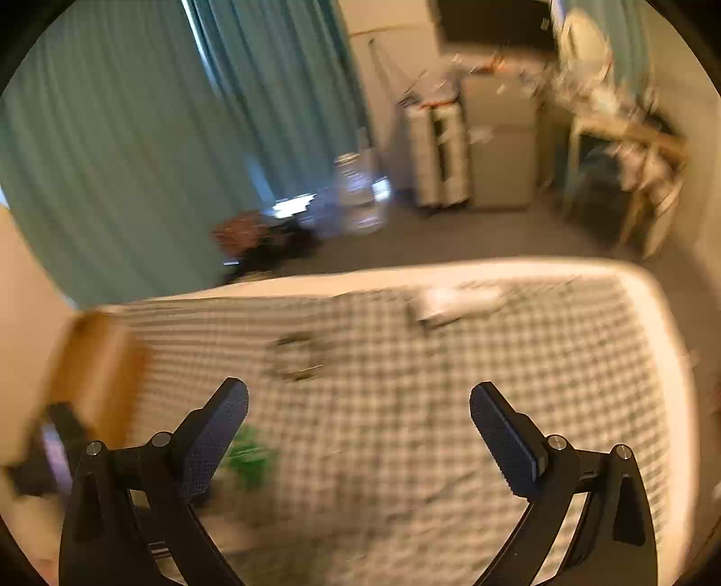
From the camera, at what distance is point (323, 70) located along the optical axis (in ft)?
4.396

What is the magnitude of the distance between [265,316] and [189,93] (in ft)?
5.288

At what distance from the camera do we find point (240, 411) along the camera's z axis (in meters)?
0.096

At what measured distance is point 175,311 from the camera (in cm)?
49.1

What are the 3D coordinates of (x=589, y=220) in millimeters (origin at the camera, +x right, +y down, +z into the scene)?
(1405, -502, 1218)

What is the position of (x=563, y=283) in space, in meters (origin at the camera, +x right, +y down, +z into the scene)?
(0.302, -0.028, 0.333)

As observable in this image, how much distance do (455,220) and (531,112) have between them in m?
0.817

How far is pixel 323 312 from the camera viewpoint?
397mm

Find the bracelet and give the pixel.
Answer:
[297, 355]

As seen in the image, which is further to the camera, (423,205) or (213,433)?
(423,205)

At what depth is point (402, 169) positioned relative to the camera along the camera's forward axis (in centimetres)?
177.5

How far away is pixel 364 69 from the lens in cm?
128.0

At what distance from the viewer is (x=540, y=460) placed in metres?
0.059

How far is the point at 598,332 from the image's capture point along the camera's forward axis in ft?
0.879

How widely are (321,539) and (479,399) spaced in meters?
0.259

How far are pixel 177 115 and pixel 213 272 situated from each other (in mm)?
943

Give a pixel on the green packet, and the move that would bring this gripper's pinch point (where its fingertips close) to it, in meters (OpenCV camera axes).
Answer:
(250,457), offset (-0.140, 0.160, 0.162)

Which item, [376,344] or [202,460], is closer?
[202,460]

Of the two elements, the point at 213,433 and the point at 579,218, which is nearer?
the point at 213,433
